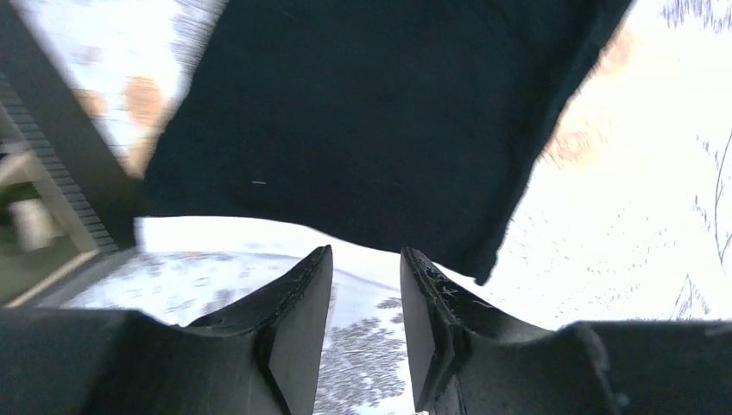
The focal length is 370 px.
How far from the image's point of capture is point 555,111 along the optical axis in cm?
17.8

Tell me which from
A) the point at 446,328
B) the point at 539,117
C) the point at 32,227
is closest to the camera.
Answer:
the point at 446,328

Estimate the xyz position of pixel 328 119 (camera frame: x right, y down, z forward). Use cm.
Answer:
(-2.0, -4.8, 19.3)

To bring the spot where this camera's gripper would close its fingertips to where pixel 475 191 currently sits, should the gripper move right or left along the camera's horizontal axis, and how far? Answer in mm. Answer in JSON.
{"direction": "right", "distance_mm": 57}

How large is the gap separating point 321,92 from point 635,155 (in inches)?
6.28

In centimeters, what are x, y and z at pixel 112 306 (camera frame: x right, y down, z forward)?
(-17.8, 6.6, 25.7)

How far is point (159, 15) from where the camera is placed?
0.206 m

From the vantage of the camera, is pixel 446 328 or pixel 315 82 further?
pixel 315 82

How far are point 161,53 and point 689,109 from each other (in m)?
0.275

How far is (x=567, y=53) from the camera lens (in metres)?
0.170

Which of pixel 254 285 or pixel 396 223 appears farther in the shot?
pixel 254 285

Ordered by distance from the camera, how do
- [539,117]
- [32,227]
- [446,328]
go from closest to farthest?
[446,328]
[539,117]
[32,227]

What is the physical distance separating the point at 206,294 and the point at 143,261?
47 mm

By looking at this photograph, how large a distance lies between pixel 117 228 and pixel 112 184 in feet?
0.096

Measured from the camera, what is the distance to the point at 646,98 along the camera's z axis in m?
0.175

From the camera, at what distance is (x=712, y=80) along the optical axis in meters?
0.170

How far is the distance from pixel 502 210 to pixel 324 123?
10.2 cm

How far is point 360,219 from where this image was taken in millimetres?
202

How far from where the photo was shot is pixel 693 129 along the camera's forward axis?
0.175m

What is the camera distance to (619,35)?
0.172 metres

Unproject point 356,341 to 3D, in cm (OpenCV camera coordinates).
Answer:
(-0.7, 7.9, 22.5)

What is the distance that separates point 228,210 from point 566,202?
181 millimetres

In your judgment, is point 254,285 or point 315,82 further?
point 254,285

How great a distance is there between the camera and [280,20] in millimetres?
186

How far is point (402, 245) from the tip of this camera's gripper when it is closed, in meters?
0.056

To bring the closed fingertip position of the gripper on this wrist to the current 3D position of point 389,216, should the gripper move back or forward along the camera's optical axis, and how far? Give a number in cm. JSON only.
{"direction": "forward", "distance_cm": 5.0}

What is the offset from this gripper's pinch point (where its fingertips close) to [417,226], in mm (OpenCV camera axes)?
(28, -10, 48)
